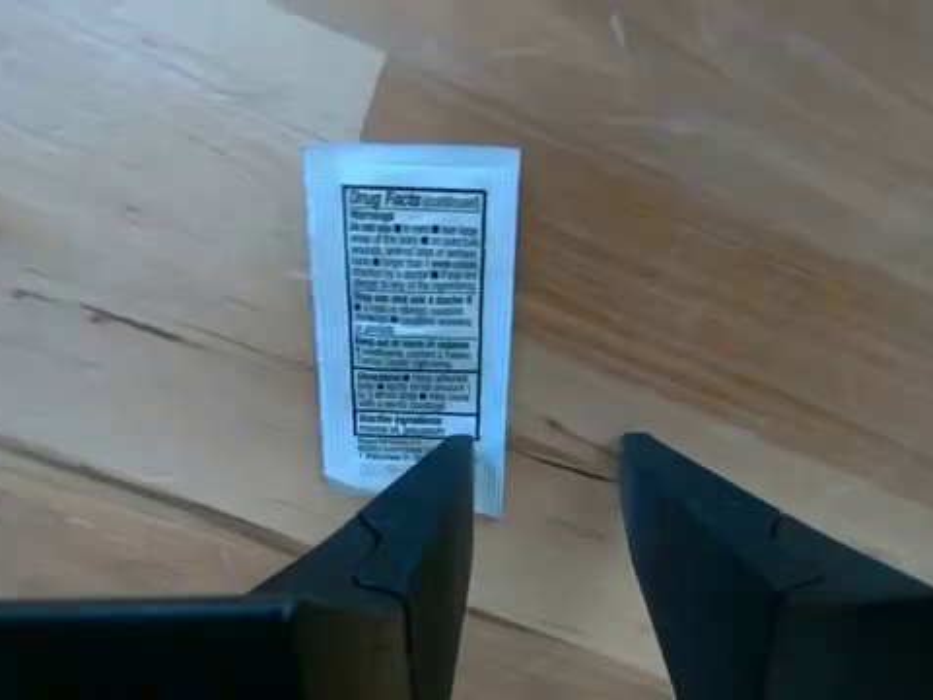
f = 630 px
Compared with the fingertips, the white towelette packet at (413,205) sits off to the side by 2.2 cm left.
